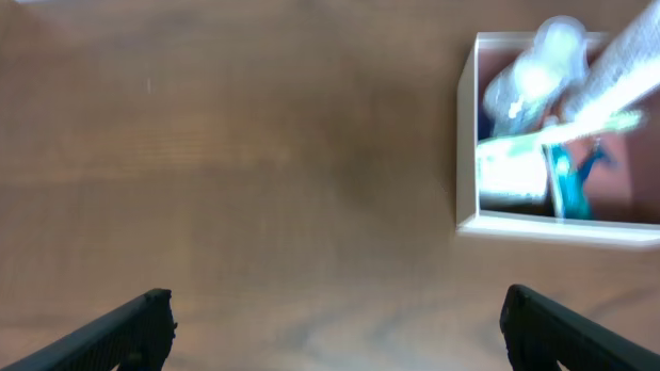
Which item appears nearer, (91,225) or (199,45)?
(91,225)

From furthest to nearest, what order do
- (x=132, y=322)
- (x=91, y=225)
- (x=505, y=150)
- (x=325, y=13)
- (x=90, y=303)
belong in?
(x=325, y=13) > (x=91, y=225) > (x=90, y=303) > (x=505, y=150) > (x=132, y=322)

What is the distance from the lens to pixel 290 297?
1.318 feet

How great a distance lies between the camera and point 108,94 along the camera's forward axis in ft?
1.718

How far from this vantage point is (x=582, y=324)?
0.069m

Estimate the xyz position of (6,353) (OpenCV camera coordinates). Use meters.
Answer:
(-0.404, 0.210, 0.431)

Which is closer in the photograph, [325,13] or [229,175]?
[229,175]

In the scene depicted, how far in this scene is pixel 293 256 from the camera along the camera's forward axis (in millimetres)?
415

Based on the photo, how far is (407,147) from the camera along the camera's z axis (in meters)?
0.433

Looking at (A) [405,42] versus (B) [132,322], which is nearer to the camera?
(B) [132,322]

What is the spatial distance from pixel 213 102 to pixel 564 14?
0.492 metres

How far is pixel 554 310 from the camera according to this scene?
0.075 meters

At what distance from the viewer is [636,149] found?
15.08 inches

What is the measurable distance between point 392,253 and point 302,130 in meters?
0.196

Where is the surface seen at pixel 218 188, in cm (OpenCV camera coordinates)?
(-14.7, 0.3, 45.3)

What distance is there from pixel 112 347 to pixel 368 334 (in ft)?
1.137

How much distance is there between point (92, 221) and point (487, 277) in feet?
1.661

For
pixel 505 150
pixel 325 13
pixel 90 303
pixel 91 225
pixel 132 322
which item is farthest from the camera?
pixel 325 13

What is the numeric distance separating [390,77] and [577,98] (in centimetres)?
21.3

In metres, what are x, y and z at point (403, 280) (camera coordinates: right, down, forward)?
(0.083, 0.107, 0.390)

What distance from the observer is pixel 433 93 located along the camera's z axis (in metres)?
0.449

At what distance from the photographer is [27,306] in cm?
44.4

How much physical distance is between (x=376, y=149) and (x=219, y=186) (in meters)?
0.210
